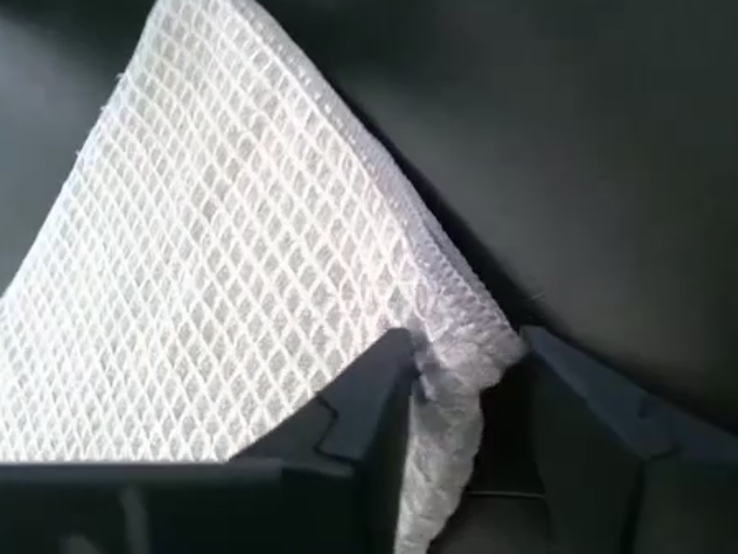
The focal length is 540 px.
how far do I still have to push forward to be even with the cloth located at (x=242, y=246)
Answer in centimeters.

Roughly 4.5 centimeters.

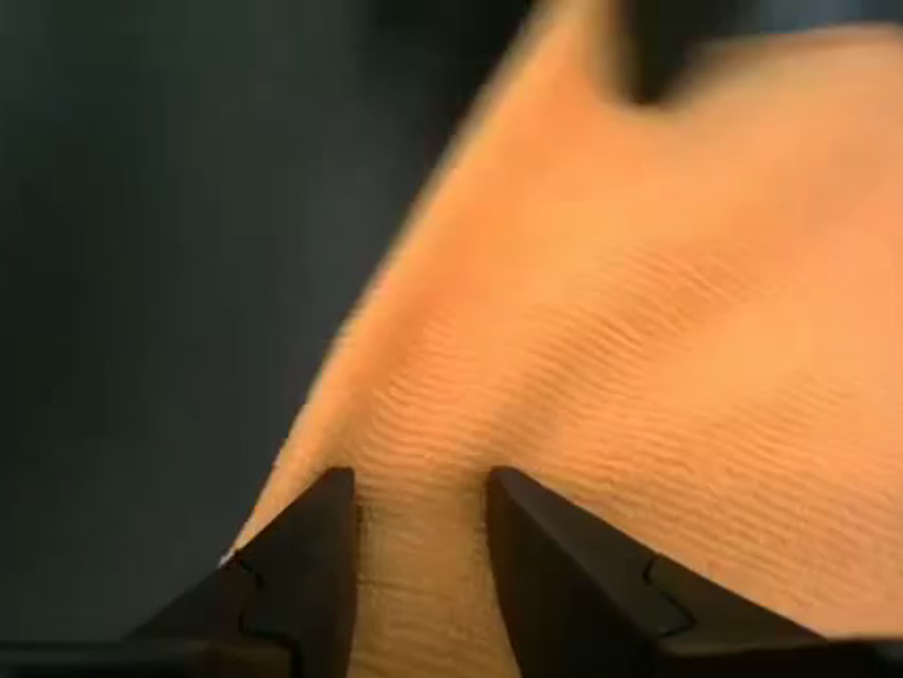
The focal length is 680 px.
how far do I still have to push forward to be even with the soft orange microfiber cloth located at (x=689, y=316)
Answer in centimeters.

Roughly 1.5 centimeters.

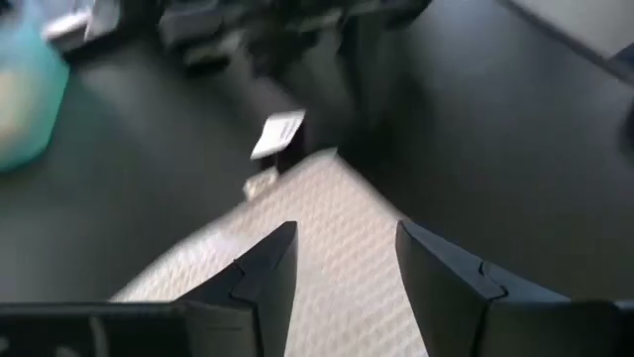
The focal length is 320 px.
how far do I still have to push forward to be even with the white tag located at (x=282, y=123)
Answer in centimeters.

Roughly 18.0 centimeters.

